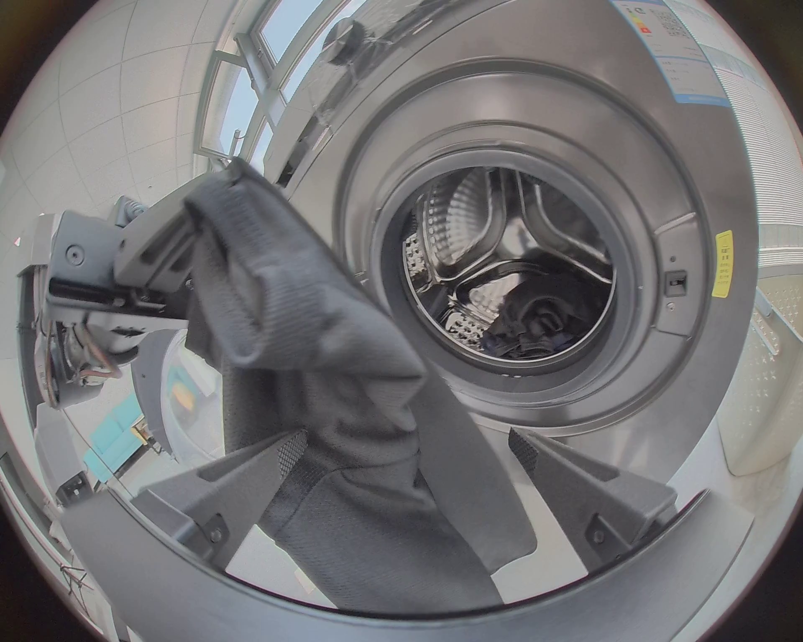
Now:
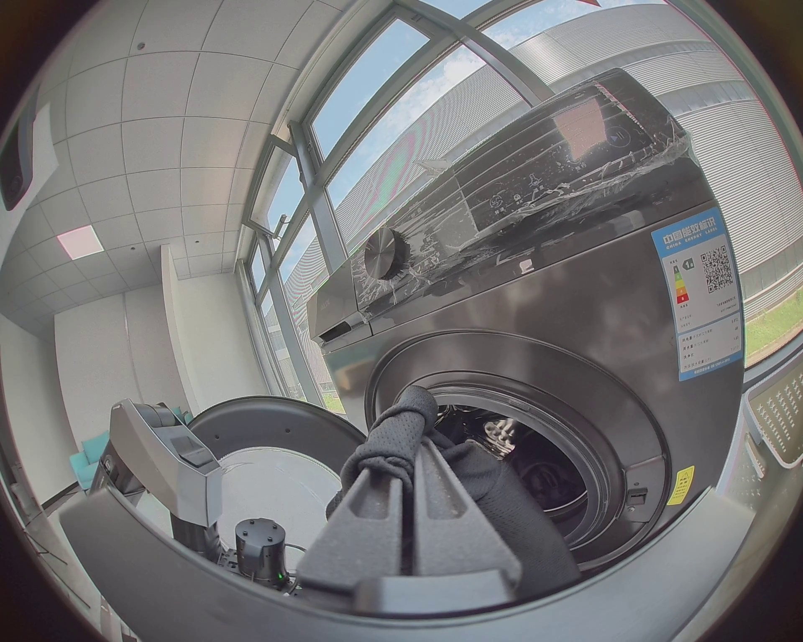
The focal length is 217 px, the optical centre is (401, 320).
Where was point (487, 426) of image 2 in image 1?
[472, 293]
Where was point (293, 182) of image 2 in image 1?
[244, 93]
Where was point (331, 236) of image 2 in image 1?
hidden
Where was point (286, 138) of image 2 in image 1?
[233, 51]
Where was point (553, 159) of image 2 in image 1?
out of view
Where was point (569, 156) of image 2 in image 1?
out of view
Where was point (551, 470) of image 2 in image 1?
[551, 306]
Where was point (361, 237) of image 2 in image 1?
hidden
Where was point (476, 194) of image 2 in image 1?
out of view
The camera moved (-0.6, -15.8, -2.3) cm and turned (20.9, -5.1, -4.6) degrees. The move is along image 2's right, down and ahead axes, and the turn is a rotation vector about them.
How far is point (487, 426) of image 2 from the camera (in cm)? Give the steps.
In image 1: (472, 293)
Lens distortion: too large to triangulate
Depth ≈ 56.5 cm
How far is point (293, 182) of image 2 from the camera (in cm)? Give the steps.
In image 1: (244, 93)
Lens distortion: too large to triangulate
Depth ≈ 182.6 cm
